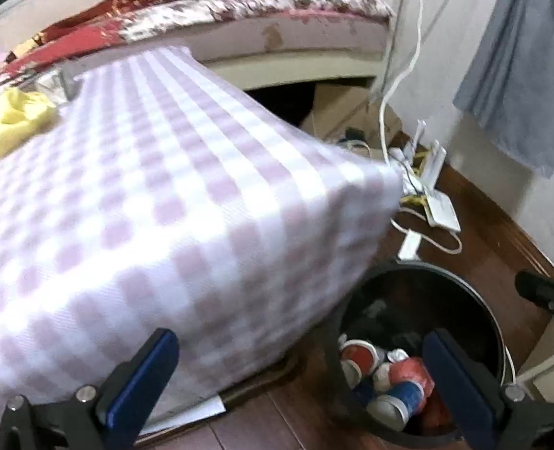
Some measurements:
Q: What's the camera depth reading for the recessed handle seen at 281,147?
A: I can't find the recessed handle in this picture.
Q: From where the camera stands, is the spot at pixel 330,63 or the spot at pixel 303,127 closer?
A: The spot at pixel 330,63, by the look of it.
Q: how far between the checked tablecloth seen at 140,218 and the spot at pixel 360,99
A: About 39.0 inches, straight-line.
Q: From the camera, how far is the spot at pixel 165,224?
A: Somewhere near 5.4 inches.
